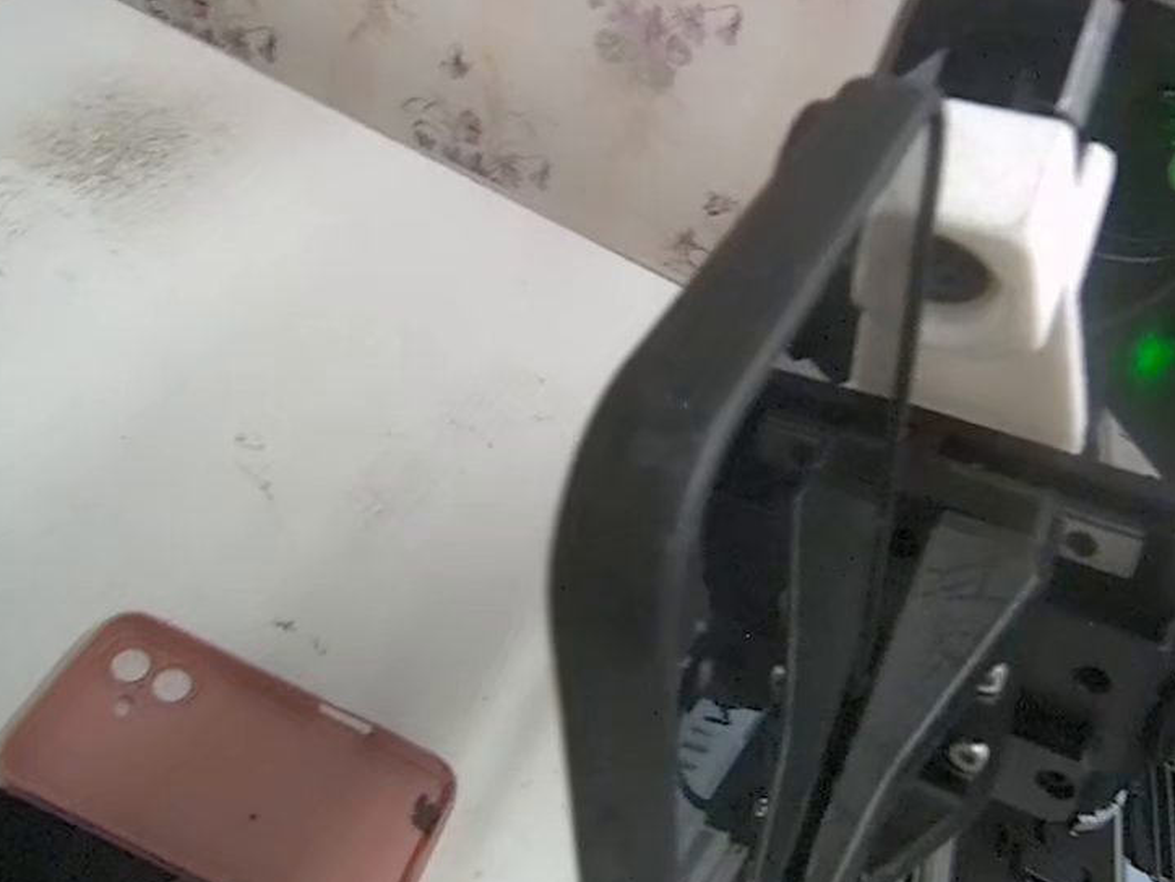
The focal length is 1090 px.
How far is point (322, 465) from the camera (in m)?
0.527
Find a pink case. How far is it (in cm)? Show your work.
Position in the image: (229, 772)
Edges: (44, 686), (424, 870)
Apparent span = √((424 - 44)² + (870 - 686)²) = 422 px
True span ≈ 15.5 cm
Depth = focal length · true span / apparent span = 1090 · 15.5 / 422 = 40.0 cm
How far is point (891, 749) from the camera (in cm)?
17.9
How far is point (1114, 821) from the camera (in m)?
0.504
